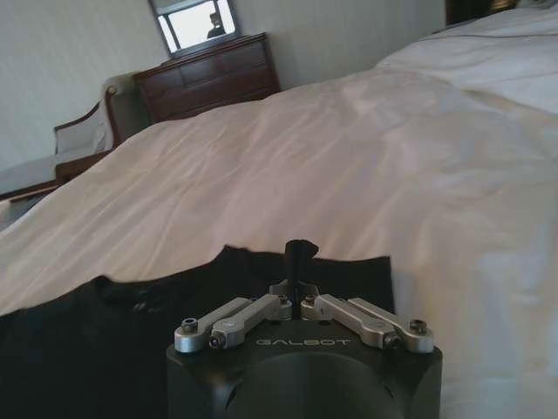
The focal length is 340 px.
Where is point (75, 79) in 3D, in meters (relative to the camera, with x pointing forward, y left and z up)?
(3.266, 1.923, 1.283)

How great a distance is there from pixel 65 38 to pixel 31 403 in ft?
12.221

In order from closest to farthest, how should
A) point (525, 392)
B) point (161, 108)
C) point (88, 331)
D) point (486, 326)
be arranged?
point (525, 392)
point (486, 326)
point (88, 331)
point (161, 108)

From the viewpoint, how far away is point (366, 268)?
33.2 cm

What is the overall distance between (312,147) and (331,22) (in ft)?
9.396

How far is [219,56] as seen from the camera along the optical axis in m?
2.732

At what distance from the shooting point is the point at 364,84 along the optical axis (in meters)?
1.034

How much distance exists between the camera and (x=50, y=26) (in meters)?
3.060

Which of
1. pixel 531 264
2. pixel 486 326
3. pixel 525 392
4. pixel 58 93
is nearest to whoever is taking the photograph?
pixel 525 392

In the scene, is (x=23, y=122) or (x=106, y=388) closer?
(x=106, y=388)

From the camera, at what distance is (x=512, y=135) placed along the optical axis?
503mm

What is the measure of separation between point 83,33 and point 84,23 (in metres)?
0.088

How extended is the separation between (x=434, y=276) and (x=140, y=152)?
108.5 centimetres

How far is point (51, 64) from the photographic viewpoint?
3.199 m

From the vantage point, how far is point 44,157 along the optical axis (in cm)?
351.0

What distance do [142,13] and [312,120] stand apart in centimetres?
293.0

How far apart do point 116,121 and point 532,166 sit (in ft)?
9.533

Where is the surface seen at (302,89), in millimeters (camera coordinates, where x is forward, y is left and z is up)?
(1355, -108, 490)

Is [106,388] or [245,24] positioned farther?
[245,24]

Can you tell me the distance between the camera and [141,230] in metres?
0.546

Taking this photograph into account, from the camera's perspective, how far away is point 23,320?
38.4cm

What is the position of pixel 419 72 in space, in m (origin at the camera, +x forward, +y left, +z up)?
(0.994, -0.424, 0.413)
